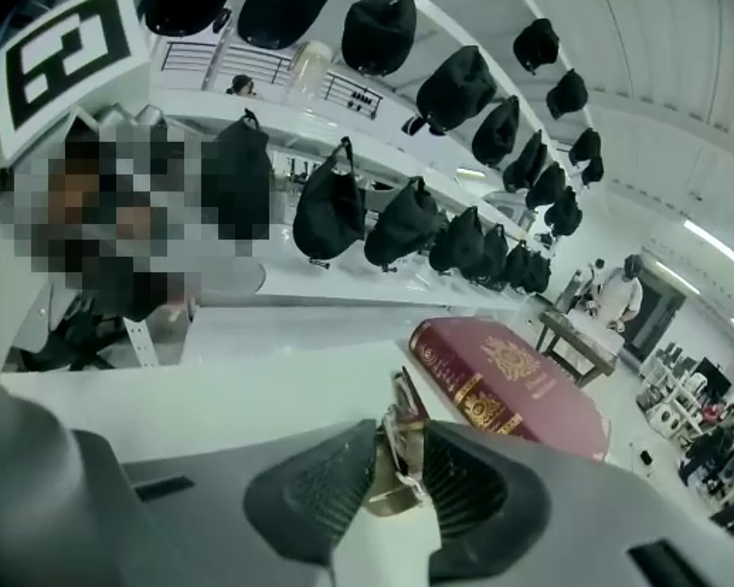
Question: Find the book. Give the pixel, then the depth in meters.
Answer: (512, 379), 0.165 meters

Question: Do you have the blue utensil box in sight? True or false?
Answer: False

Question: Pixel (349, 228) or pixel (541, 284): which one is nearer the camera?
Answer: Pixel (349, 228)

